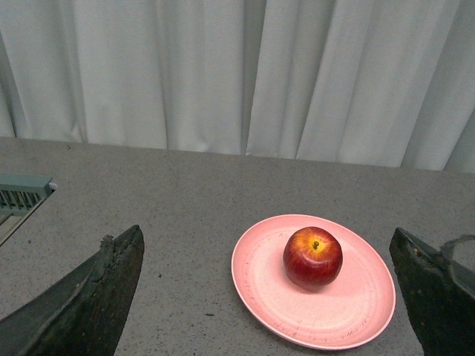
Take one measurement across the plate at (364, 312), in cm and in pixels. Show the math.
Physical size ≈ 22.2 cm
Edges: (236, 244), (390, 320)
Size in pixels = √((390 - 236)² + (320 - 244)²) = 172 px
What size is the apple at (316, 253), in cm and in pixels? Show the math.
Physical size ≈ 8.2 cm
Edges: (290, 280), (333, 237)
Size in pixels = √((333 - 290)² + (280 - 237)²) = 61 px
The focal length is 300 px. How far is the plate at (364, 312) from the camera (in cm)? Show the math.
Distance from the camera = focal length · physical size / size in pixels = 300 · 22.2 / 172 = 38.7 cm
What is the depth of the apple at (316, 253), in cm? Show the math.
Distance from the camera = focal length · physical size / size in pixels = 300 · 8.2 / 61 = 40.3 cm
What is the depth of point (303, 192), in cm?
62.5
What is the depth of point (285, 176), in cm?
67.5
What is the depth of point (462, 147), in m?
0.728
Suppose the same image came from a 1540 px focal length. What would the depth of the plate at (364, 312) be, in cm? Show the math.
Distance from the camera = focal length · physical size / size in pixels = 1540 · 22.2 / 172 = 198.8 cm
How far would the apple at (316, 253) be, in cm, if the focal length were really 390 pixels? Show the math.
Distance from the camera = focal length · physical size / size in pixels = 390 · 8.2 / 61 = 52.4 cm
